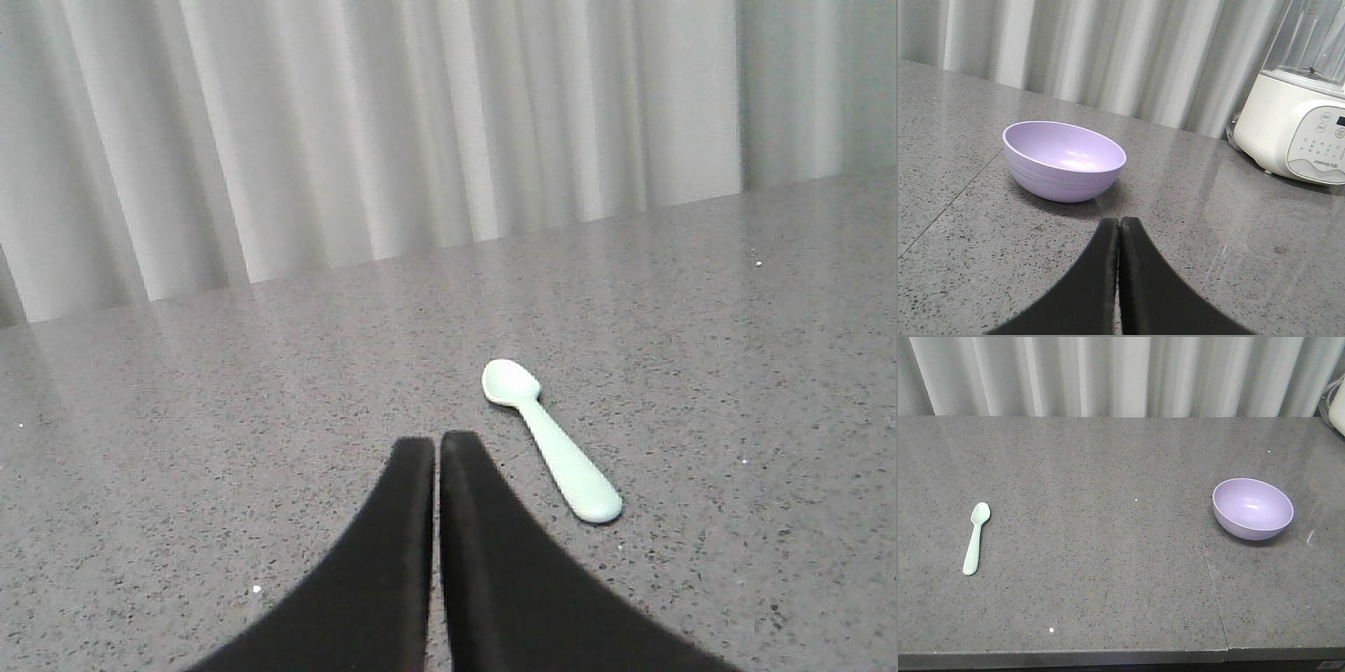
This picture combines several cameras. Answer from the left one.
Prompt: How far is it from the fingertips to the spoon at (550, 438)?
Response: 25.3 cm

